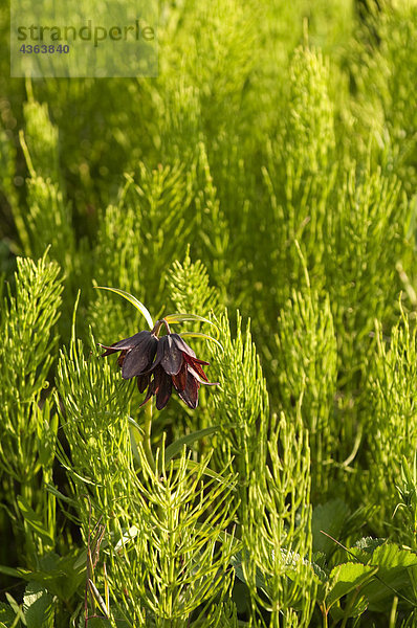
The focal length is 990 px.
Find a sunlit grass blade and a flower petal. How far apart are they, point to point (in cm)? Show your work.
Sunlit grass blade: pixel (132, 301), depth ~ 45.9 cm
Flower petal: pixel (126, 342), depth ~ 45.2 cm
Offset in the image plane ~ 1.9 cm
Depth offset = 45.9 - 45.2 = 0.7 cm
Distance = sqrt(offset in the image plane**2 + depth offset**2) = sqrt(1.9**2 + 0.7**2) = 2.0 cm
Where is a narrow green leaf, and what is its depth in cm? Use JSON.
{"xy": [205, 471], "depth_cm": 46.8}
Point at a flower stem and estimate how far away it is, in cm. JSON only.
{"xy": [149, 434], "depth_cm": 47.1}
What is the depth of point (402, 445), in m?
0.501
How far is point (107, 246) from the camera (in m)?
0.580
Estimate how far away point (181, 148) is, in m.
0.638
